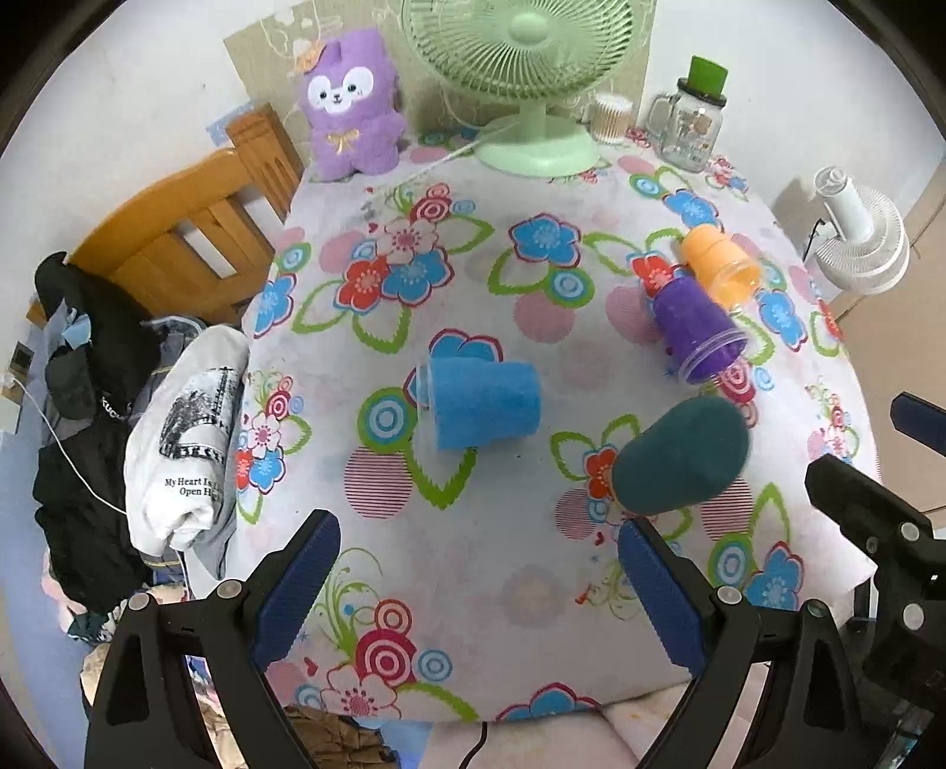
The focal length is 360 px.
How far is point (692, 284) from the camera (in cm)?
25.4
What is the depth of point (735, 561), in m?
0.228
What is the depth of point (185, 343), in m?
0.642
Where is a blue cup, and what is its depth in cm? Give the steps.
Pixel: (482, 406)
Edges: (430, 403), (540, 403)
Apparent size = 540 - 430 = 110 px
Real size ≈ 7.3 cm
Distance from the camera = focal length × real size / apparent size = 360 × 7.3 / 110 = 23.9 cm
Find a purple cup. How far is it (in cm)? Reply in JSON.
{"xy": [698, 329], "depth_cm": 23.3}
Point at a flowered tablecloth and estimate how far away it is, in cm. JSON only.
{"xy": [473, 592], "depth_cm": 24.5}
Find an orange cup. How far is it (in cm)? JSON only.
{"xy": [719, 261], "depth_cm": 25.7}
